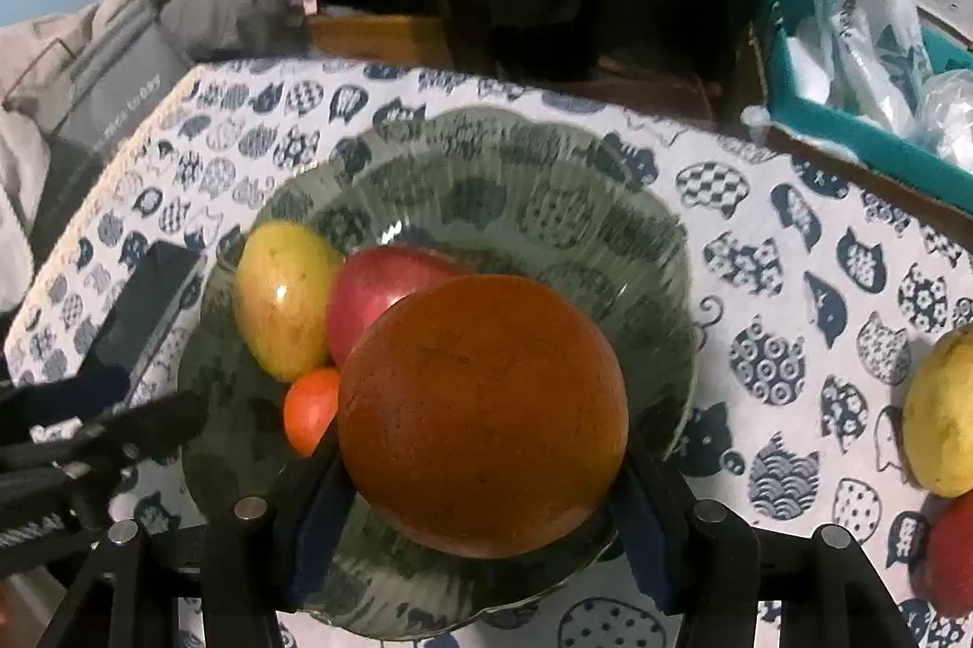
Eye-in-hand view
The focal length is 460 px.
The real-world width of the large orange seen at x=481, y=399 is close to 62 mm.
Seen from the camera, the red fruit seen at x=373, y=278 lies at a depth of 169 mm.
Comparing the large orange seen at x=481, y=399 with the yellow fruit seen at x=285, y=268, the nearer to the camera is the large orange.
